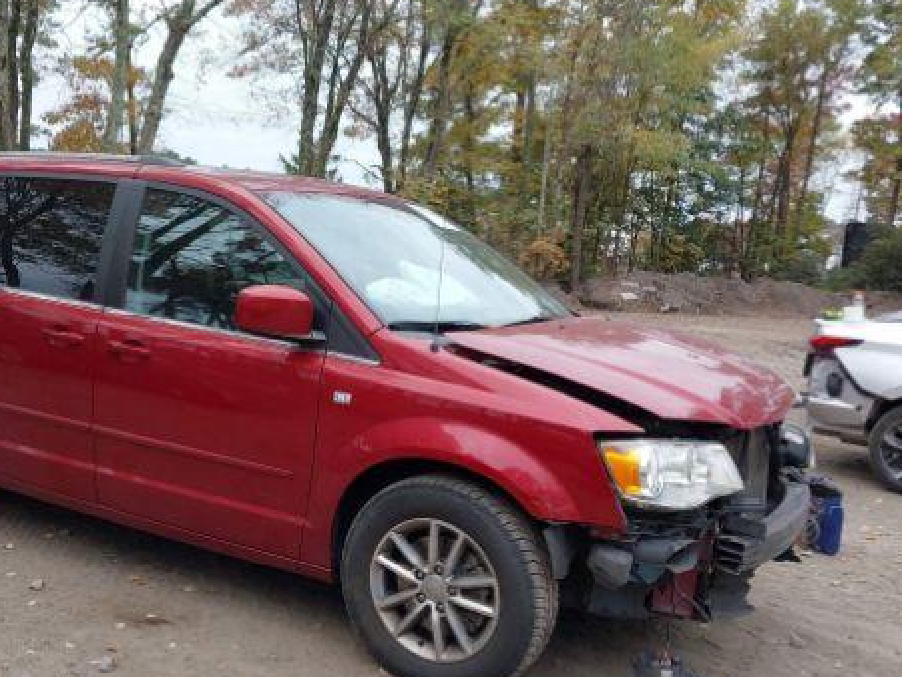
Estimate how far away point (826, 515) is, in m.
4.773
